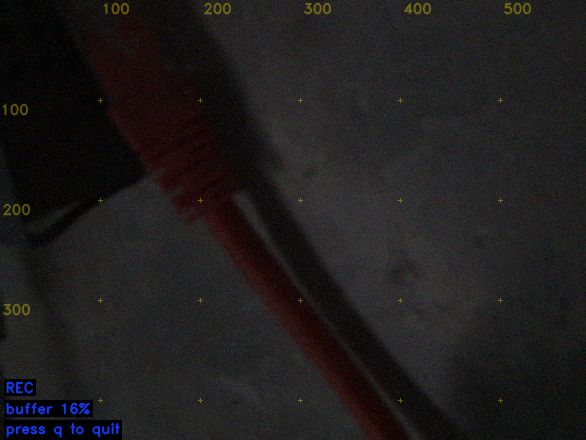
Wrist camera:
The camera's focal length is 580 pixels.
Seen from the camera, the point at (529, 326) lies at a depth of 8.8 centimeters.
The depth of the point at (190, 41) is 10.6 centimeters.
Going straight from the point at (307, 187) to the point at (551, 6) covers 5.0 centimeters.
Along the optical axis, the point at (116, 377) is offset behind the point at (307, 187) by 5.1 centimeters.
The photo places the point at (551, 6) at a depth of 7.0 centimeters.
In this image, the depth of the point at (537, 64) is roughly 7.4 centimeters.
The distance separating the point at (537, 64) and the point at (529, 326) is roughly 3.9 centimeters.
